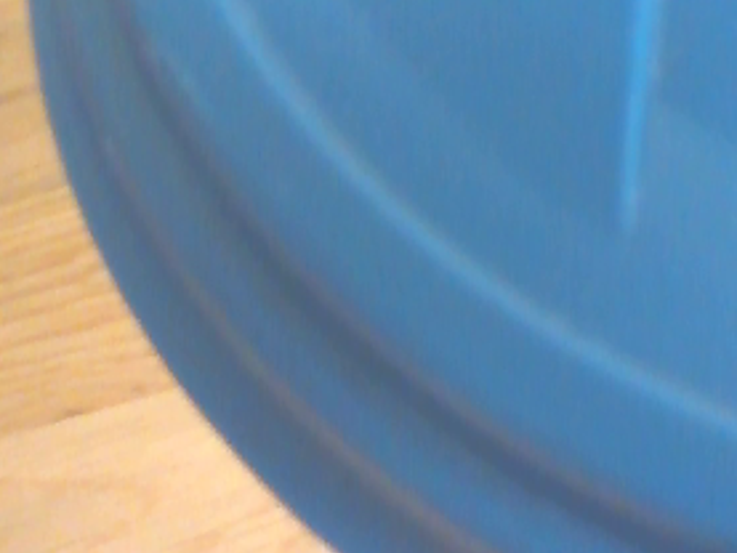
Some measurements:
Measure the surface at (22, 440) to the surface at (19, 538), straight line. About 0.019 metres
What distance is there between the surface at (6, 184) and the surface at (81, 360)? About 0.043 metres
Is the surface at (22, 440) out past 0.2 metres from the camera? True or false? True
